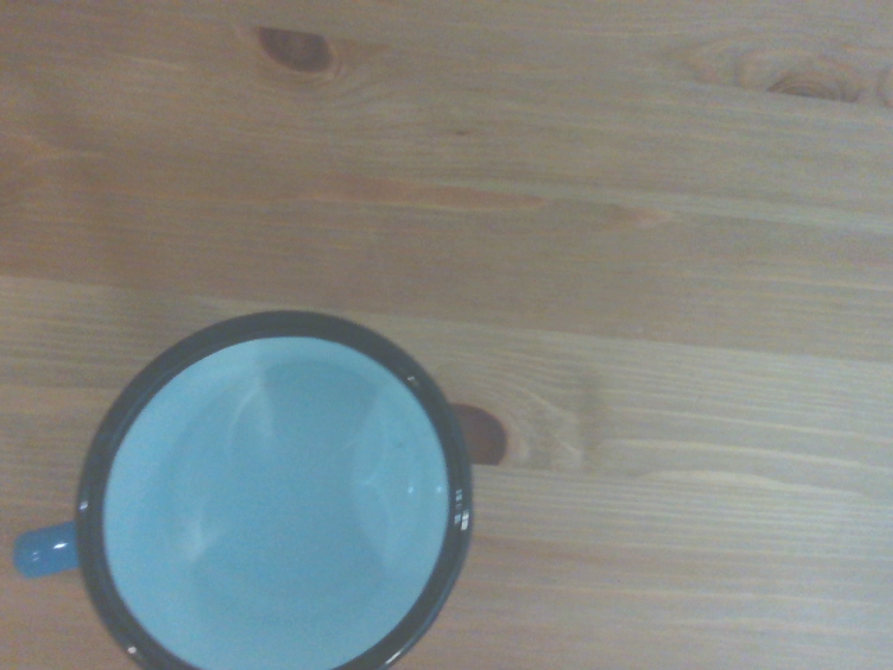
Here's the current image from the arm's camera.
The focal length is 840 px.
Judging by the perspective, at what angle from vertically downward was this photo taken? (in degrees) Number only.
10
